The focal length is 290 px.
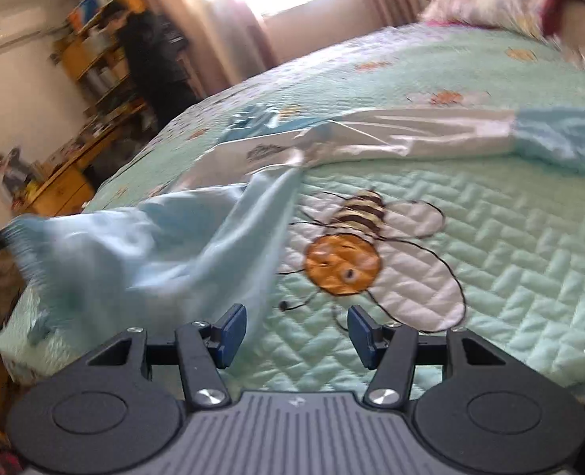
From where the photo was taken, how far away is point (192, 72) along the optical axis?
7.227ft

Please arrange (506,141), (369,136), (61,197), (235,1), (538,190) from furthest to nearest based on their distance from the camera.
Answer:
(235,1) > (61,197) > (369,136) > (506,141) > (538,190)

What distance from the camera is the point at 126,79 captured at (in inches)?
81.10

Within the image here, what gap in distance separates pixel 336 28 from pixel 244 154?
92.16 inches

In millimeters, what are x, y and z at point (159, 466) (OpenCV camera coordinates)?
(-23, 39, 36)

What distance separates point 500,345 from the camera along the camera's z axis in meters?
0.133

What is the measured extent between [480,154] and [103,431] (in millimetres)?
336

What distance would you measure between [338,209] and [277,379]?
169mm

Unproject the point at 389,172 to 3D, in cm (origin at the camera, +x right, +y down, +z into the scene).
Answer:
(10.2, -6.8, 29.8)

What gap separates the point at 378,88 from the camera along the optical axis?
1.710 ft

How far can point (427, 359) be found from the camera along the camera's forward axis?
0.081 metres

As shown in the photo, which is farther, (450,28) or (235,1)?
(235,1)

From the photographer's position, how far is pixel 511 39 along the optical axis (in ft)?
1.708

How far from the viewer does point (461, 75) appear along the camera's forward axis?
1.413ft

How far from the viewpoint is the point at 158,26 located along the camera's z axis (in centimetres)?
177.9

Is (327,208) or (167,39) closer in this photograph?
(327,208)

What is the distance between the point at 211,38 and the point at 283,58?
65.2 centimetres

